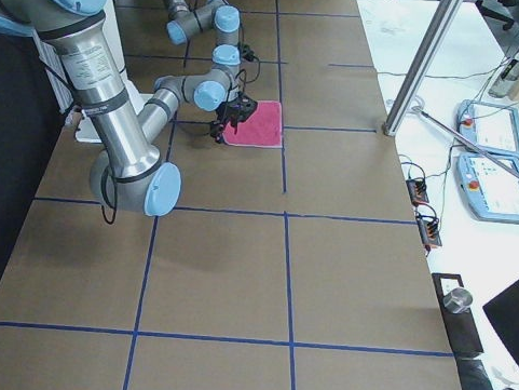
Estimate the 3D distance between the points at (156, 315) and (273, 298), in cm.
31.6
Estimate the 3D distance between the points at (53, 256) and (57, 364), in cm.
31.5
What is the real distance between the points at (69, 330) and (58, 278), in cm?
16.1
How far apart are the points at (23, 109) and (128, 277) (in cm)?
70.0
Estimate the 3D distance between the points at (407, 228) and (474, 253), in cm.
26.7
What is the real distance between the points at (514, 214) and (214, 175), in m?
1.009
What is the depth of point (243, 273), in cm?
111.8
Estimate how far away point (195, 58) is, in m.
1.698
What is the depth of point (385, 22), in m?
2.039
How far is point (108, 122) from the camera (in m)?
0.746
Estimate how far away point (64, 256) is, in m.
1.150
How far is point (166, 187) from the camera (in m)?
0.854
